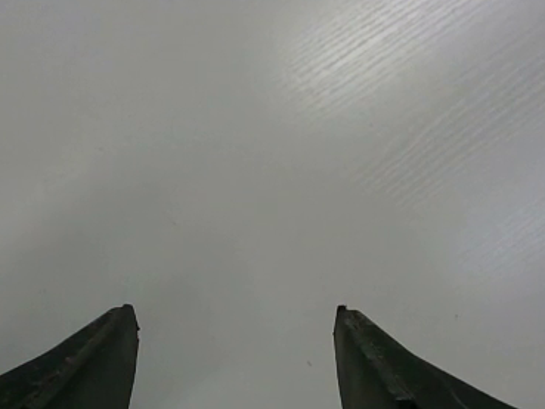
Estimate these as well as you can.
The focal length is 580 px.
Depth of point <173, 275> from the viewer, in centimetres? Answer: 37.1 cm
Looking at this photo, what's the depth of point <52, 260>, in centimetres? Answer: 36.6 cm
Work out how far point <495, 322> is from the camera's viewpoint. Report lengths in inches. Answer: 15.3 in
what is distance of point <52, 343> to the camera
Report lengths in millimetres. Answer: 372 mm
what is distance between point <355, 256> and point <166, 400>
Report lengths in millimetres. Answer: 160 mm
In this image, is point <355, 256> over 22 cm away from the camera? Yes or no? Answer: yes
